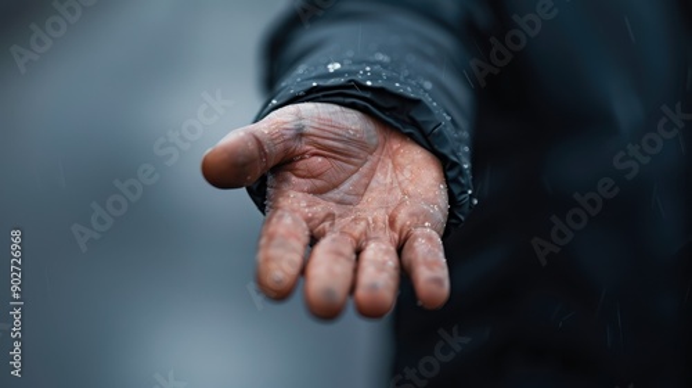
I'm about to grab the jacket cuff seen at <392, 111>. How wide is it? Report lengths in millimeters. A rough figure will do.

115 millimetres

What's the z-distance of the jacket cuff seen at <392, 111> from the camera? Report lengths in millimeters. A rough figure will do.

801 millimetres

